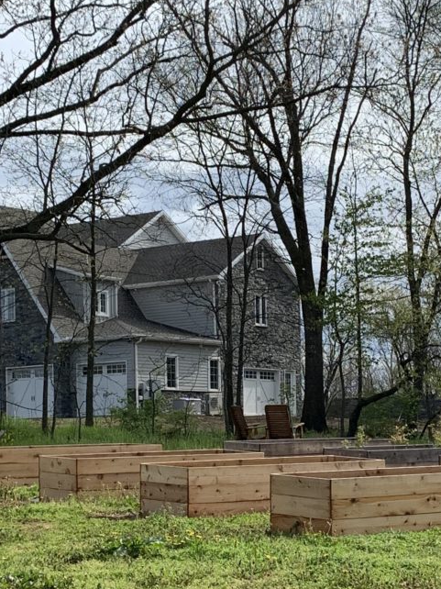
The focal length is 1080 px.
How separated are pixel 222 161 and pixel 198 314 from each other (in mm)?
11011

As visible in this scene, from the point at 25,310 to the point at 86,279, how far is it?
7.45 meters

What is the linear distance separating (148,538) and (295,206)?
19.5 m

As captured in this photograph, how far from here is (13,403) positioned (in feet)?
121

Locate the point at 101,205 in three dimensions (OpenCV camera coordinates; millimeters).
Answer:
(-2154, -1592, 20142)

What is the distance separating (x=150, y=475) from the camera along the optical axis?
11.0 m

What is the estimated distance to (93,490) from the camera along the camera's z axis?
1269cm

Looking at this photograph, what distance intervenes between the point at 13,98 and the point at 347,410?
13447 mm

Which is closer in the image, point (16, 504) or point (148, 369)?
point (16, 504)

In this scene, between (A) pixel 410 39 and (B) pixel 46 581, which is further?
(A) pixel 410 39

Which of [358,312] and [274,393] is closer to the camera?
[358,312]

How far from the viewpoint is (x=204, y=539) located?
8.88 meters

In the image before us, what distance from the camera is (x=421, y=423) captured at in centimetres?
2484

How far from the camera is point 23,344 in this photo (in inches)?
1447

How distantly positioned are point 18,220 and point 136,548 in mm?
22075

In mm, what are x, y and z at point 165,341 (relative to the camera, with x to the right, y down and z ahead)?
(-1810, 1598, 35933)

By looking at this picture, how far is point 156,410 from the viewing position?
25.8 metres

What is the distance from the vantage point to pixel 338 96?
27.3 metres

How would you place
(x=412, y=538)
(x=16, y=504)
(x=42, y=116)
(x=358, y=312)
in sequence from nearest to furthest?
(x=412, y=538) < (x=16, y=504) < (x=42, y=116) < (x=358, y=312)

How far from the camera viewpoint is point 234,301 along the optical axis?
121ft

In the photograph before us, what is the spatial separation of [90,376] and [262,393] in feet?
36.3

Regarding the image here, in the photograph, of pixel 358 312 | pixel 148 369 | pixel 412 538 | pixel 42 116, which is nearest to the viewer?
pixel 412 538

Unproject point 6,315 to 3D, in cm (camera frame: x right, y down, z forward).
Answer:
(-725, 77, 3747)
